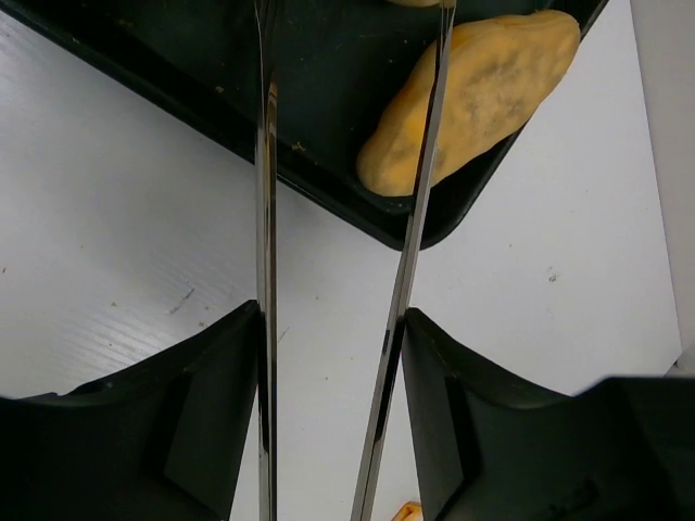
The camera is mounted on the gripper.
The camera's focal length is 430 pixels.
Query: Would the oval golden bread roll at (478, 98) mostly fit inside a crop of the image's left half?
Result: no
Query: In an upside-down mirrored copy of this picture, flipped only top to bottom, which half holds the part of the black rectangular tray at (142, 65): left or right?
Result: left
